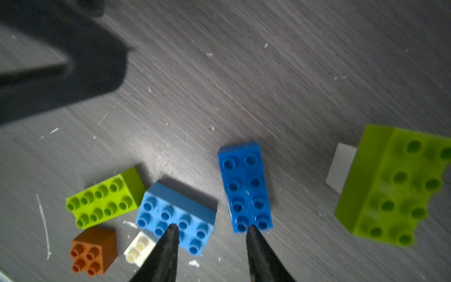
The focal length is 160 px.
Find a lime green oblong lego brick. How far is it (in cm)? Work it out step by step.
Pixel: (113, 197)
Endpoints: (74, 216), (142, 184)
Size in pixels = √((142 − 74)² + (216 − 184)²) = 75 px
True size ≈ 6.7 cm
Distance = focal length × true size ÷ size in pixels = 160 × 6.7 ÷ 75 = 14.3 cm
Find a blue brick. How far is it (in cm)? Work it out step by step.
Pixel: (240, 158)
Endpoints: (225, 191), (265, 184)
Size in pixels = √((265 − 225)² + (191 − 184)²) = 41 px
True size ≈ 3.0 cm
Distance = focal length × true size ÷ size in pixels = 160 × 3.0 ÷ 41 = 11.7 cm
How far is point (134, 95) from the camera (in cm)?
13.5
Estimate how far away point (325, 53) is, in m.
0.112
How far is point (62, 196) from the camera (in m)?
0.165
